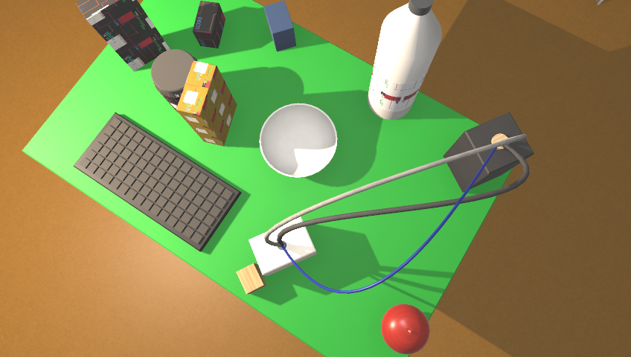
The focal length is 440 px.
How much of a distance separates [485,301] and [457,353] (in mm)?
217

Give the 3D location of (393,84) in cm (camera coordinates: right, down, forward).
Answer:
(12.5, -15.2, 70.9)

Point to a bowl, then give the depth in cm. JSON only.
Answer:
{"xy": [298, 140], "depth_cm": 84.4}

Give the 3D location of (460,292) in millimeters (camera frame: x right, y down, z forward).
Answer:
(543, 427, 1642)

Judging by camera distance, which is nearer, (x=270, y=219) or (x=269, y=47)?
(x=270, y=219)

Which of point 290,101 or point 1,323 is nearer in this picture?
point 290,101

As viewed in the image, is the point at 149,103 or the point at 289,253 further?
the point at 149,103

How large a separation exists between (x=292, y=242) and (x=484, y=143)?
34.8 cm

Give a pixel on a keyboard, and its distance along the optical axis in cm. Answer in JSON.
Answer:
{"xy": [158, 181], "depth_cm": 82.4}

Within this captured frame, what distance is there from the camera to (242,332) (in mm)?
1634

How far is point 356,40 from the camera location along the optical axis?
1.90 m

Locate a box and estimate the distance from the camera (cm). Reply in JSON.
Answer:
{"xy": [207, 103], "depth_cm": 71.3}

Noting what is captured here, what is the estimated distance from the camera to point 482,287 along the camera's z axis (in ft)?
5.39

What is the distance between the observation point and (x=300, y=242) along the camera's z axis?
737mm

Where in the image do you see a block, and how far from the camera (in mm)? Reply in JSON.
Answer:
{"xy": [251, 278], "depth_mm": 754}

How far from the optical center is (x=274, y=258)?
0.73 metres

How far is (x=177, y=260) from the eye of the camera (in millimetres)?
1705

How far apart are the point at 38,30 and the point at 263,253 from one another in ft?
6.12

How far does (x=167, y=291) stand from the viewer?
1679 mm

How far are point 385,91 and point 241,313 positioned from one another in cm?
118.7

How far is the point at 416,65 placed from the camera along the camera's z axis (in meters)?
0.64
